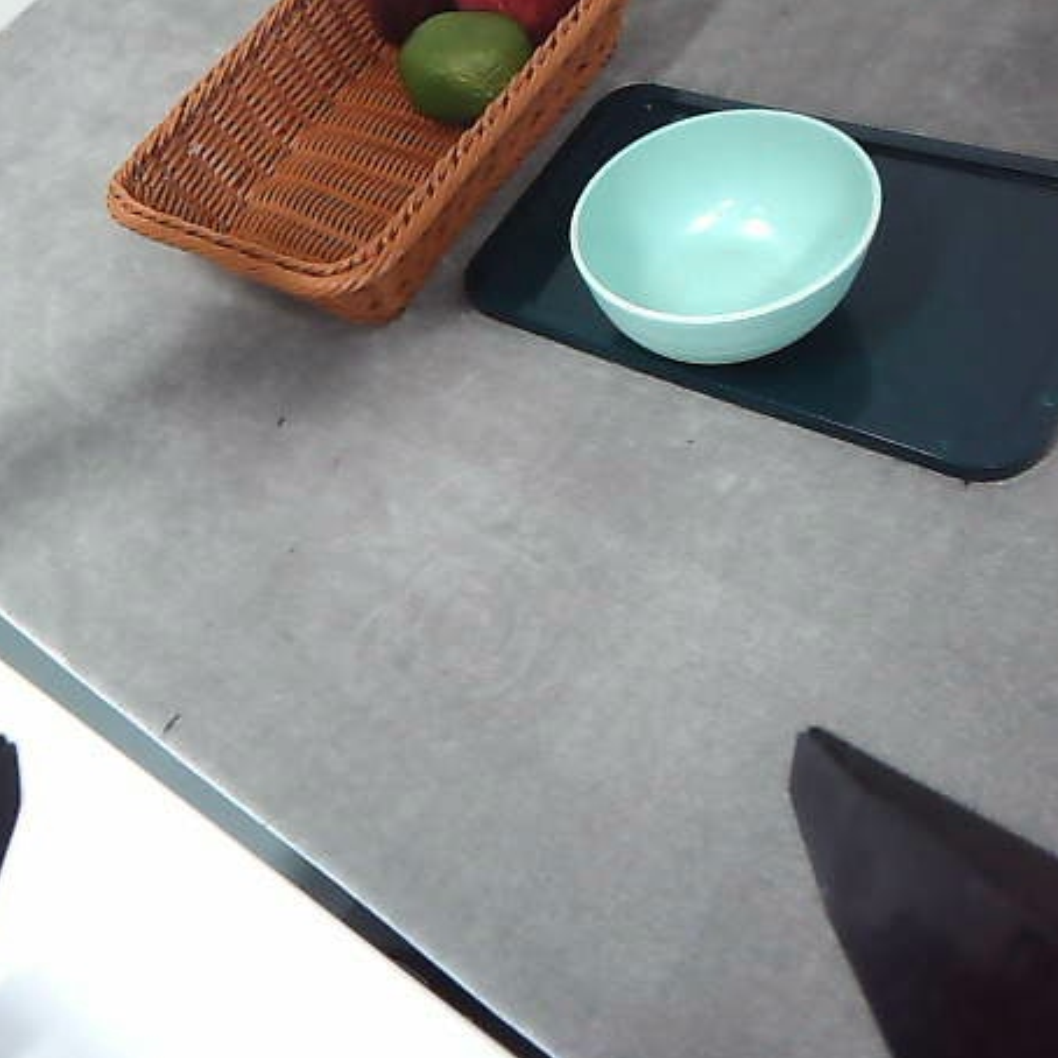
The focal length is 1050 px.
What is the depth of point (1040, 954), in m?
0.081
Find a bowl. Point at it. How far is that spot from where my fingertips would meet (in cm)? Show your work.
Where the fingertips would meet: at (414, 764), depth ≈ 12.3 cm
Bowl: at (725, 229), depth ≈ 48.0 cm
Forward = object depth − fingertip depth = 48.0 − 12.3 = 35.7 cm
Right of the fingertips ≈ 14.5 cm
Down from the fingertips ≈ -15.8 cm
Straight-line distance = √(forward² + right² + down²) = √(35.7² + 14.5² + (-15.8)²) = 41.6 cm
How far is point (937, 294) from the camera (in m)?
0.442
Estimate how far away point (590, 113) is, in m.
0.567
